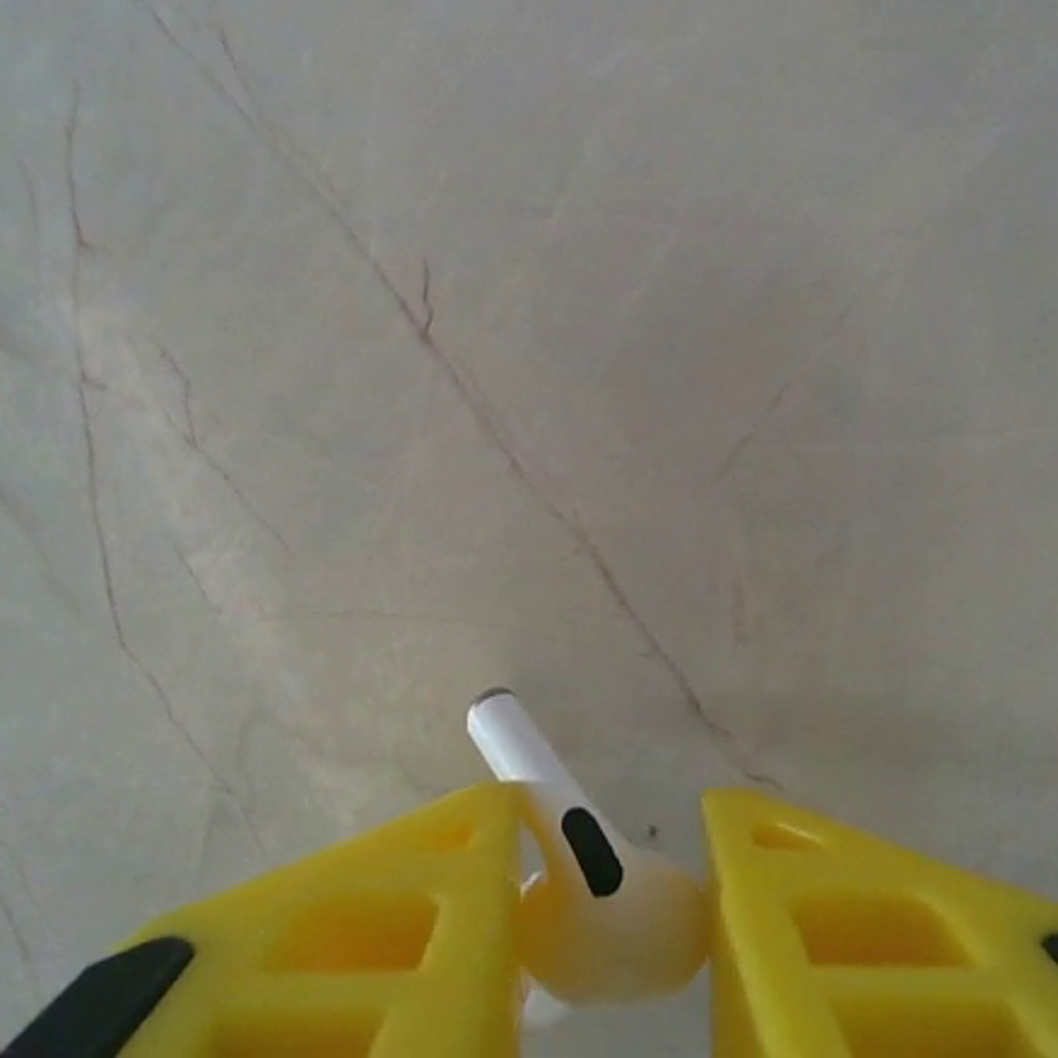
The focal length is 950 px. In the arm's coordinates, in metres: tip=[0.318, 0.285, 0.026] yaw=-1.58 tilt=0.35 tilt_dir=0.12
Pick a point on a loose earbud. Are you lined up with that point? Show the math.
Loose earbud: at (606, 921)
Spot straight below the gripper: (613, 840)
Gap right in the image ≈ -0.001 m
Gap up in the image ≈ -0.005 m
Image right, in the arm's axes = (cos(yaw), sin(yaw)) = (cos(-1.58), sin(-1.58)) = (-0.009, -1.000)
Image up, in the arm's axes = (-sin(yaw), cos(yaw)) = (1.000, -0.009)
Move = gap right × image right + gap up × image up = -0.001 × (-0.009, -1.000) + (-0.005) × (1.000, -0.009) = (-0.005, 0.001) m
Goal = tip + move = (0.318, 0.285) + (-0.005, 0.001) = (0.313, 0.286) m
Distance to move = √((-0.005)² + 0.001²) = 0.005 m
Lined up (within 0.02 m)? 0.005 < 0.02, so yes
